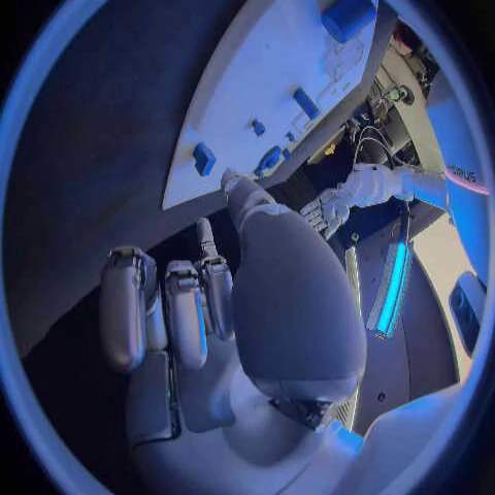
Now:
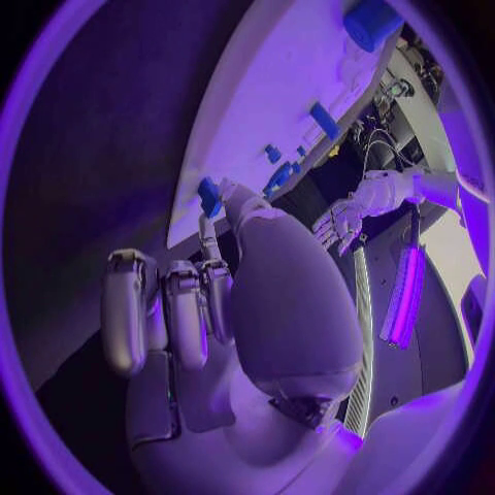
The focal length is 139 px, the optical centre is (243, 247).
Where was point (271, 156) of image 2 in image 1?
[257, 129]
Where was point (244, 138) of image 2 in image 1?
[233, 110]
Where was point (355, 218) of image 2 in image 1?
[342, 206]
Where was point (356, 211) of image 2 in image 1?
[343, 200]
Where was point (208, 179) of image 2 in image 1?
[202, 144]
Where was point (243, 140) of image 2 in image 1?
[232, 112]
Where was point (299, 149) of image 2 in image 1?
[288, 134]
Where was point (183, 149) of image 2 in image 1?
[183, 114]
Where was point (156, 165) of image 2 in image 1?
[161, 124]
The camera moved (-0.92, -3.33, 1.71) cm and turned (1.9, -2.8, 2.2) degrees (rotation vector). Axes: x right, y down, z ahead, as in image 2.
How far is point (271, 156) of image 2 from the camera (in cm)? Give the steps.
Match in image 1: (257, 129)
Lens distortion: too large to triangulate
Depth by eye ≈ 12.4 cm
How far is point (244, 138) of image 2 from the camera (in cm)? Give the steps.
Match in image 1: (233, 110)
Lens distortion: too large to triangulate
Depth by eye ≈ 9.5 cm
